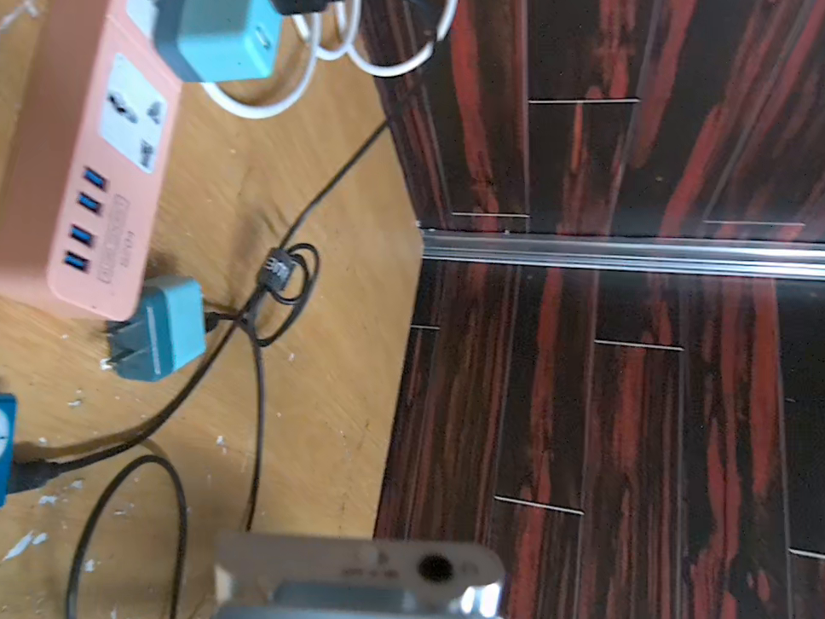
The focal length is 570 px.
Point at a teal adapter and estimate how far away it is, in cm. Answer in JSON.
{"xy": [216, 16], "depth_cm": 23.5}
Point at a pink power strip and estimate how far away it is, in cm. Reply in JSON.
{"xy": [102, 90], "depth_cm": 22.1}
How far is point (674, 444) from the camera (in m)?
0.736
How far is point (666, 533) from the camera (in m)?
0.703
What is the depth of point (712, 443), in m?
0.725
